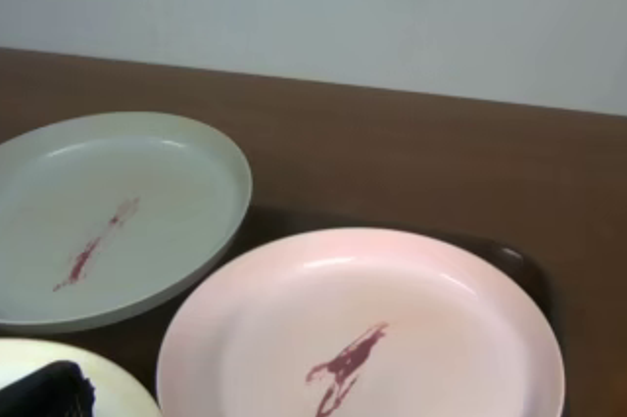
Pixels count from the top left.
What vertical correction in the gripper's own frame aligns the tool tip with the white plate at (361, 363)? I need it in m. Down 0.148 m.
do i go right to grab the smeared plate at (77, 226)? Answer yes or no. No.
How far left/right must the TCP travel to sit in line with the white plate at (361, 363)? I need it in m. Left 0.016 m.
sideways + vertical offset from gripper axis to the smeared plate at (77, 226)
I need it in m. Left 0.192 m / down 0.122 m.
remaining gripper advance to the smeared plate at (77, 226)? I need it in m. 0.260 m.
